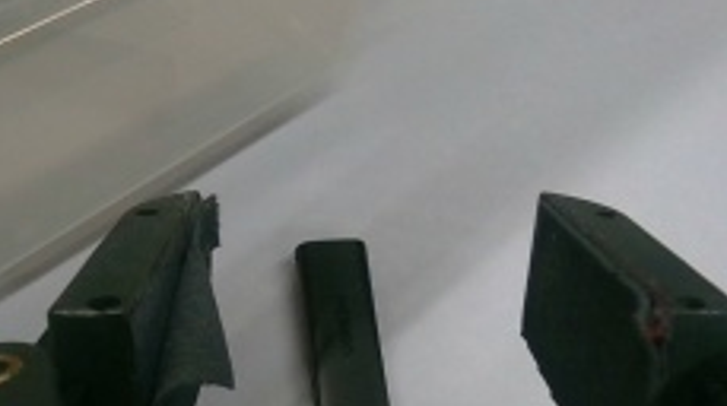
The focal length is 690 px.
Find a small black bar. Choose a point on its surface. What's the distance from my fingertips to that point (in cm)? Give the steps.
Where the fingertips would meet: pixel (367, 262), depth ~ 10.8 cm
Small black bar: pixel (347, 366), depth ~ 16.0 cm
Ahead = object depth - fingertip depth = 16.0 - 10.8 = 5.2 cm
Right of the fingertips ~ -0.2 cm
Down from the fingertips ~ 2.2 cm
Total distance = sqrt(ahead**2 + right**2 + down**2) = sqrt(5.2**2 + (-0.2)**2 + 2.2**2) = 5.6 cm
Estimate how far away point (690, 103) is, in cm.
22.9
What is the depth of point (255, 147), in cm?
19.8
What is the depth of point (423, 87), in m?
0.217
